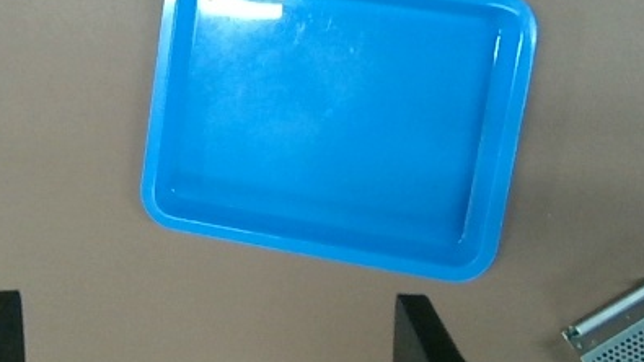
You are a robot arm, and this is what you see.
How should I move, left or right, to get my gripper in line with the blue tray at [170, 101]? Tell me briefly.
For the blue tray at [170, 101], it's left.
Relative to the claw's center line in the wrist camera, how far up or down is the blue tray at [170, 101]? Tell me briefly.
Moving 0.5 inches up aligns it.
Along the gripper's axis, how far is the blue tray at [170, 101] ahead of the jaws? Tell me briefly.
Approximately 17.5 inches.
